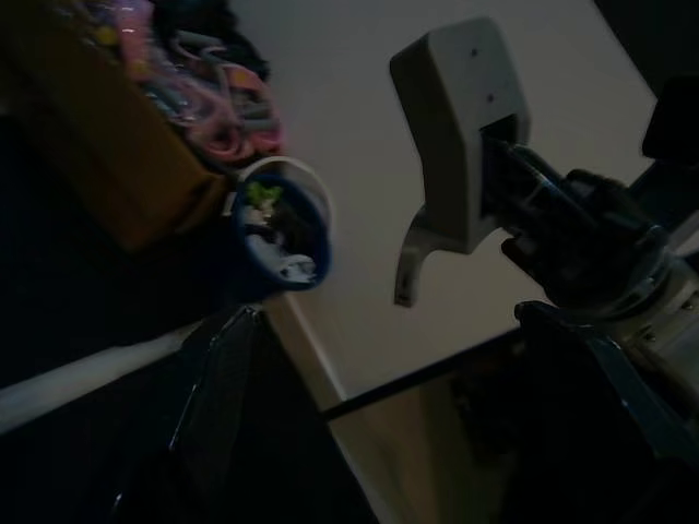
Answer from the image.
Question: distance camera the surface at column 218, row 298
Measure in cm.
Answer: 103.2 centimetres

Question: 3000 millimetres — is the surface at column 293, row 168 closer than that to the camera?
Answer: yes

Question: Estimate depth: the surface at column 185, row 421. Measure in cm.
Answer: 7.1 centimetres

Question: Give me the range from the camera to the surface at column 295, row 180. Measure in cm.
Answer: 111.7 centimetres

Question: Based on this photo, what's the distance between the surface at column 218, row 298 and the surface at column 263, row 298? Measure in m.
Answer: 0.103 metres

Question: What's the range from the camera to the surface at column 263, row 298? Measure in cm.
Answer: 103.7 centimetres

